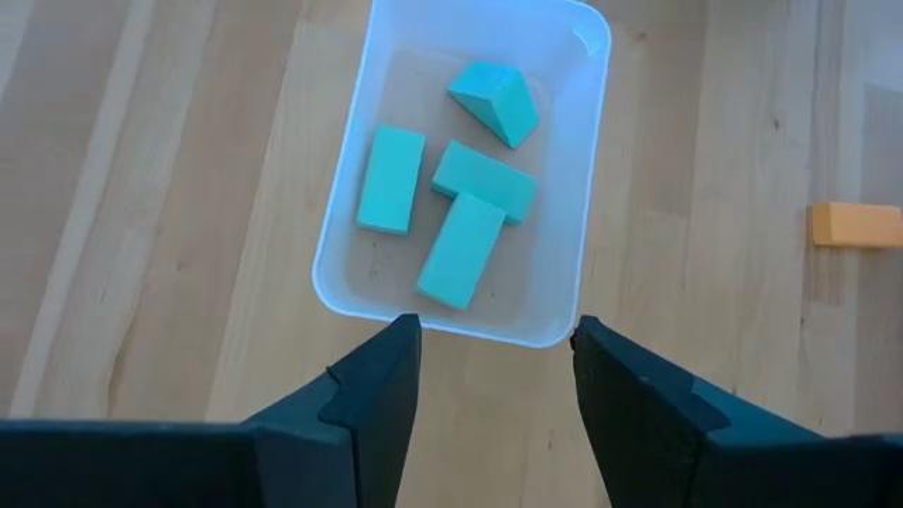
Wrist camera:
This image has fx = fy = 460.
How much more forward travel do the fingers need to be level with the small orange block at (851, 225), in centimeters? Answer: Approximately 22.3 cm.
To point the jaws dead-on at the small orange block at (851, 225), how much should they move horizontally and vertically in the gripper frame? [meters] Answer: To center the small orange block at (851, 225) on the tool axis, the gripper moves 0.278 m to the right and 0.033 m down.
